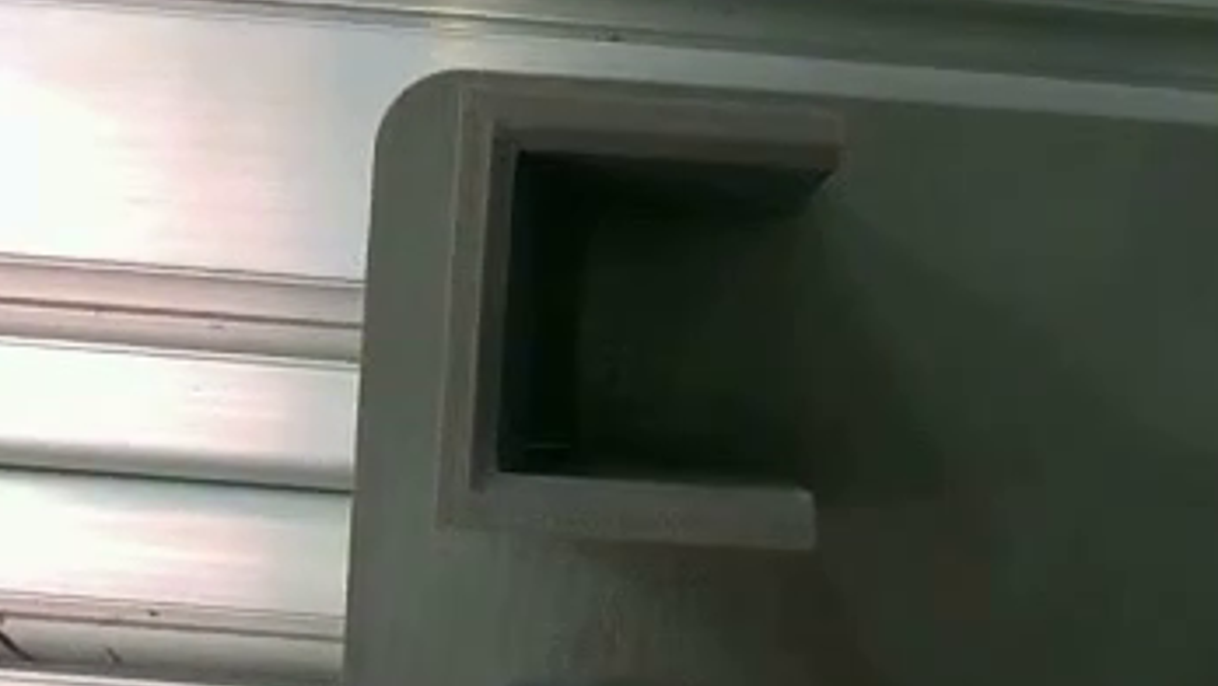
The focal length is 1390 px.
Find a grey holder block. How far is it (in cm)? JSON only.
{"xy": [551, 421], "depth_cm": 15.5}
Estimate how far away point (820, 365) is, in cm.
15.7
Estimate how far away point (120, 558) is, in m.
0.16
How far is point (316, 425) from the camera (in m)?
0.16
